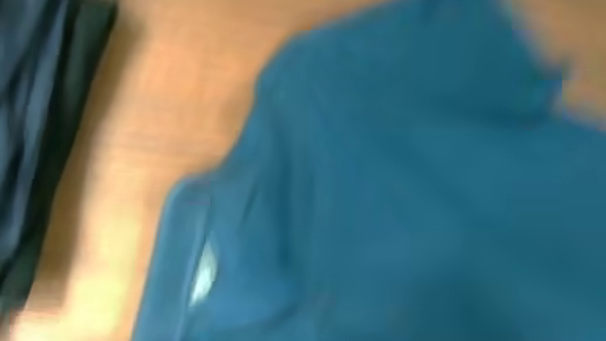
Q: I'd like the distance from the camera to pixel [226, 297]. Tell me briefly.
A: From the lens, pixel [226, 297] is about 381 millimetres away.
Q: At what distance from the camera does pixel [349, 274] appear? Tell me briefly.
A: From the lens, pixel [349, 274] is about 417 millimetres away.
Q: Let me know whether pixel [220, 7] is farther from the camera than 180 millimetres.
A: yes
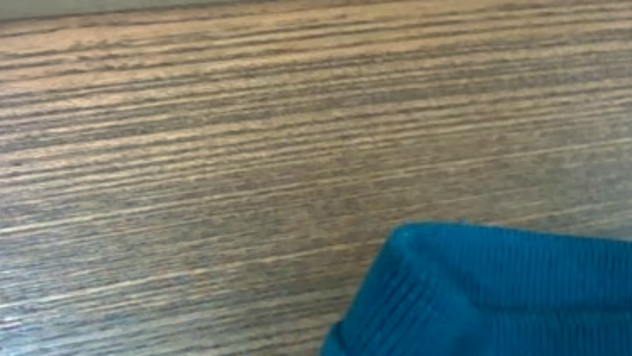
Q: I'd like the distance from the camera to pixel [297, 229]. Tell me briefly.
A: From the lens, pixel [297, 229] is about 115 millimetres away.
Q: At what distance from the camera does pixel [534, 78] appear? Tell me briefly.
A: From the lens, pixel [534, 78] is about 129 millimetres away.
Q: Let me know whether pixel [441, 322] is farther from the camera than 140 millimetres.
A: no
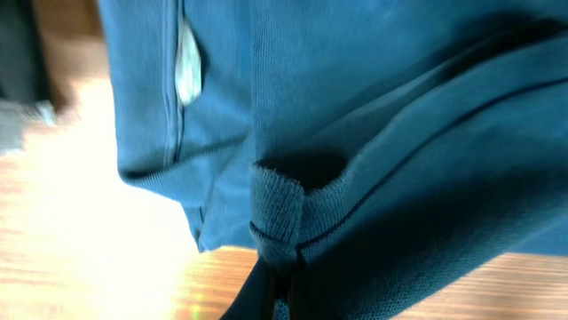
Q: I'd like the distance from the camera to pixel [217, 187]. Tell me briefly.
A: From the lens, pixel [217, 187] is about 207 millimetres away.
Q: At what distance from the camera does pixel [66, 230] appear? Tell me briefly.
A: From the lens, pixel [66, 230] is about 256 millimetres away.
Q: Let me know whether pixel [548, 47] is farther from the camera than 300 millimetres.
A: no
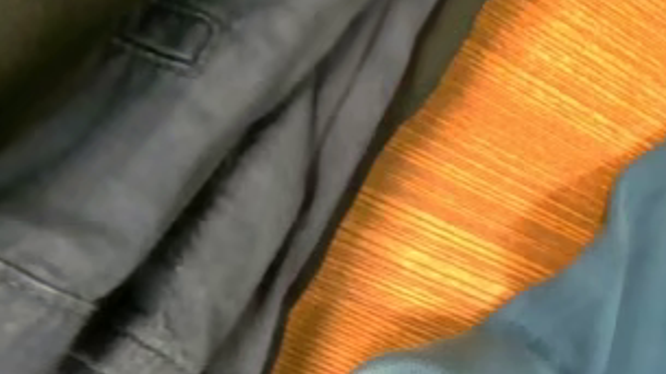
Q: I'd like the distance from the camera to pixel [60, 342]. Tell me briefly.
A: From the lens, pixel [60, 342] is about 149 millimetres away.
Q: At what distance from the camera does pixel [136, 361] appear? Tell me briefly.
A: From the lens, pixel [136, 361] is about 161 millimetres away.
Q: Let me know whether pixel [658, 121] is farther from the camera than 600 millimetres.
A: no
